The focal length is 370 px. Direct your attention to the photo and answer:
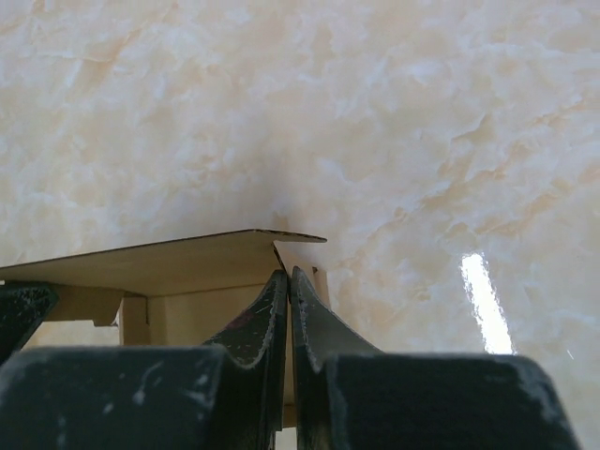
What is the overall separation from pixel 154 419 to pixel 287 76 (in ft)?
0.857

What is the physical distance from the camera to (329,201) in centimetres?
24.1

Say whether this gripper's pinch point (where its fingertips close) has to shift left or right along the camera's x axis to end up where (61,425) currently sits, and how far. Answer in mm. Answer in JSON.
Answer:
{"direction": "left", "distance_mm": 16}

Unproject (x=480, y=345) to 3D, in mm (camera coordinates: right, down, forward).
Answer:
(104, 68, 211)

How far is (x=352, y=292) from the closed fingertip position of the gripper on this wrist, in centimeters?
9.1

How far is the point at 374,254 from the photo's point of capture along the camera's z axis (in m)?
0.230

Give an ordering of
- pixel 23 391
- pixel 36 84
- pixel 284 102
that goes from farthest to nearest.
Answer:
pixel 36 84 > pixel 284 102 > pixel 23 391

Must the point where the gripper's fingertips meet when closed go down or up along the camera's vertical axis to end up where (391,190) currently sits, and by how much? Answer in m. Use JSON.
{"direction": "up", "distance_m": 0.044}

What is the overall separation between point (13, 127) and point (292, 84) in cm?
24.0

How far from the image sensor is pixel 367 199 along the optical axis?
0.236 metres

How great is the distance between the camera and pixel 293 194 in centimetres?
24.6

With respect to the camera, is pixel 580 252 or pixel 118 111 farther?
pixel 118 111

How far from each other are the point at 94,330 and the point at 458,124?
0.287 meters

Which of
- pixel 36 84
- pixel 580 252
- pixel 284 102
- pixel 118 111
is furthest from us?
pixel 36 84

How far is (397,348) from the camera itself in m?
0.220

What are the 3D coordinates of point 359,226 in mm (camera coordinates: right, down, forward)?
(38, -1, 235)

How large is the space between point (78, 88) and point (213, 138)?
13.2 centimetres

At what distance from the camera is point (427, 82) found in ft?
0.784

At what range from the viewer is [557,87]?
0.222 meters

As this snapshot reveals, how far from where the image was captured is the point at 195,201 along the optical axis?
260 mm

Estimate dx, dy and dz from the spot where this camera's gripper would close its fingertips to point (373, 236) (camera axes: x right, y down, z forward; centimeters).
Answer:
(5.0, -1.5, 8.3)

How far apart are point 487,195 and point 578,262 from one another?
0.062 meters

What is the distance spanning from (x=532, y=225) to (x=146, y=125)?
0.272m

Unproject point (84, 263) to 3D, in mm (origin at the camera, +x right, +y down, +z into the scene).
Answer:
(-85, 14, 144)

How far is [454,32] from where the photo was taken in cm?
24.0

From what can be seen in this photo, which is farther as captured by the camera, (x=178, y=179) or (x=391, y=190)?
(x=178, y=179)
